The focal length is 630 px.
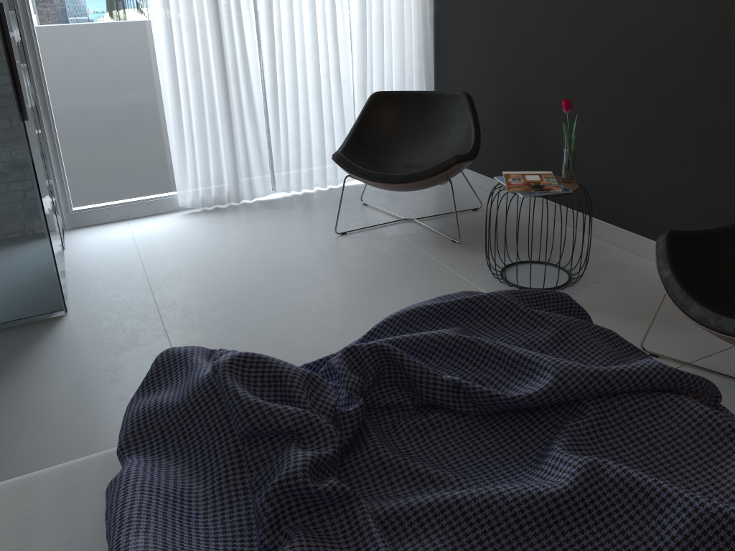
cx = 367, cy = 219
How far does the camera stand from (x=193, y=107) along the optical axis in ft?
12.6

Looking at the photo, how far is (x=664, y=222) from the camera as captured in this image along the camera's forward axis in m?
2.87

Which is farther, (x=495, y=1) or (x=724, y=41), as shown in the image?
(x=495, y=1)

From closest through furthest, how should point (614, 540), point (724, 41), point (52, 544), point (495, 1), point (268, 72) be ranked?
point (614, 540)
point (52, 544)
point (724, 41)
point (495, 1)
point (268, 72)

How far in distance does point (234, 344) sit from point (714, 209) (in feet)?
6.64

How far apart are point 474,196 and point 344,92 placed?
1.10 metres

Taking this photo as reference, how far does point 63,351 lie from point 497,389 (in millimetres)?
1941

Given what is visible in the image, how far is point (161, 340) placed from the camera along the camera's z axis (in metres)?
2.48

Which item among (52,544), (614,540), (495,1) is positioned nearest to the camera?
(614,540)

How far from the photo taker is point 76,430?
1969 millimetres

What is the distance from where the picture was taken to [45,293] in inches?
105

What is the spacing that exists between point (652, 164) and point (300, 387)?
237 centimetres

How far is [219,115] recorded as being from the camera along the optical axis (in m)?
3.92

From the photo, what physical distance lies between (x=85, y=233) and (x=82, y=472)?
280cm

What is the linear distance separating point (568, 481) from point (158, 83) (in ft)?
11.5

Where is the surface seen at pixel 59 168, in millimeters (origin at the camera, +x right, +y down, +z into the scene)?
(-1777, -288, 3655)

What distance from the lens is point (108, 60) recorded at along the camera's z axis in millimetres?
3653

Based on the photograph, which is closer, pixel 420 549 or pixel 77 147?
pixel 420 549

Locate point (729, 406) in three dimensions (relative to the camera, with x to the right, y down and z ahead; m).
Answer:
(1.11, 0.57, 1.94)

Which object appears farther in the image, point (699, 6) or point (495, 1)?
point (495, 1)

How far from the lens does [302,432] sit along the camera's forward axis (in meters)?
0.97

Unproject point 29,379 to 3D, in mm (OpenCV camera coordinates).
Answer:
(-1203, 572, 2253)

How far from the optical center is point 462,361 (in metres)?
1.16
